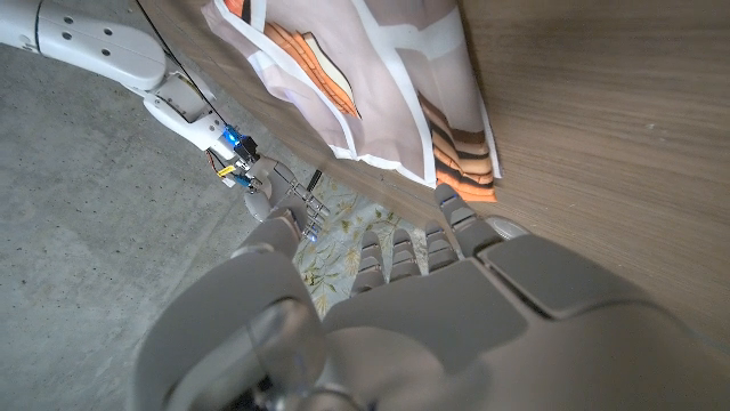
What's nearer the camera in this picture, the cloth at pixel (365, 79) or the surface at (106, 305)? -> The cloth at pixel (365, 79).
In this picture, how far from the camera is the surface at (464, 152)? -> 22.0cm.
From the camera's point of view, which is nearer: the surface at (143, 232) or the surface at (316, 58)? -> The surface at (316, 58).
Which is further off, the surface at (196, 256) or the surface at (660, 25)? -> The surface at (196, 256).
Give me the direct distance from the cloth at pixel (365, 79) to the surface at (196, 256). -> 104.0cm.
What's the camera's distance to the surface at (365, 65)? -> 22.7cm.
